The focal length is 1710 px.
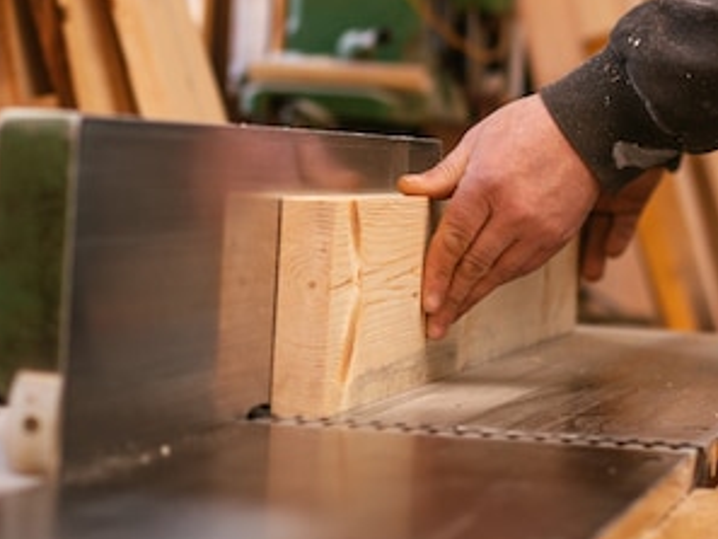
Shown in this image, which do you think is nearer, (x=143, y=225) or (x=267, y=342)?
(x=143, y=225)

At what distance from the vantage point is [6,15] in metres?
3.06

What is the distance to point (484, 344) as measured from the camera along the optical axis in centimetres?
176

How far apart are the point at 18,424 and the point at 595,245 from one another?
4.15 feet

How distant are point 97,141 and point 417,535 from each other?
1.01 feet

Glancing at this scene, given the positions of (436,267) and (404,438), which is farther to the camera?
(436,267)

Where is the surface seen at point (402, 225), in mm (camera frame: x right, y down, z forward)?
(36, -37, 1446)

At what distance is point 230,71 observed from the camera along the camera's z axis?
202 inches

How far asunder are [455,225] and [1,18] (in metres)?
1.78

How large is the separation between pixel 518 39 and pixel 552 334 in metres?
3.30

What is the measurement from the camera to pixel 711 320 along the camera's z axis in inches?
182

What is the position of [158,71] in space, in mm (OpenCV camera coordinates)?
(-349, -345, 2956)

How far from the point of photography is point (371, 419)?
133 cm

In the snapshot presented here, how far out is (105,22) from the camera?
9.96ft

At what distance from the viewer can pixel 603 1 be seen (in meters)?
4.94

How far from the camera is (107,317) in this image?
3.45 ft

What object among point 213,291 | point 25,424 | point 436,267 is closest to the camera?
point 25,424

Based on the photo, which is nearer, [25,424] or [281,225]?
[25,424]

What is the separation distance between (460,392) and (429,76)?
3.12 metres

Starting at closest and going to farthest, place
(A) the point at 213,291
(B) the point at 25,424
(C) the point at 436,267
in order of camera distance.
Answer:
(B) the point at 25,424 → (A) the point at 213,291 → (C) the point at 436,267

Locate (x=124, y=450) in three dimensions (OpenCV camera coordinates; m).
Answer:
(-0.15, 0.11, 1.08)

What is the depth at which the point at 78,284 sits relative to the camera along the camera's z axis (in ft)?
3.32

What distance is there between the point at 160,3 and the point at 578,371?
153 cm
